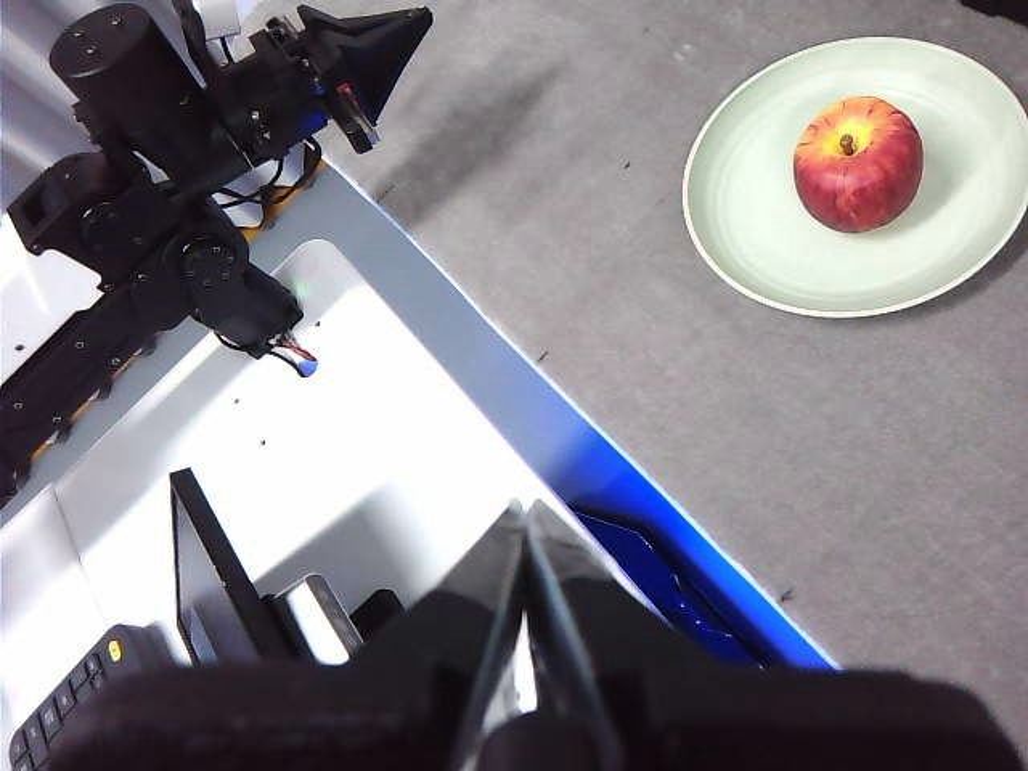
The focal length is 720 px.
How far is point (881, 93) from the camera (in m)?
0.480
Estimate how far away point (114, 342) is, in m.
0.438
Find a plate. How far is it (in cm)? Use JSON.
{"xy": [755, 193], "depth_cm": 49.3}
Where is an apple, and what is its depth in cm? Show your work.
Location: (860, 161)
Endpoints: (857, 97), (857, 232)
Span in pixels = 232 − 97 = 135 px
Actual span ≈ 7.5 cm
Depth = focal length × actual span / span in pixels = 720 × 7.5 / 135 = 40.0 cm
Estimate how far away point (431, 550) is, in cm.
49.0
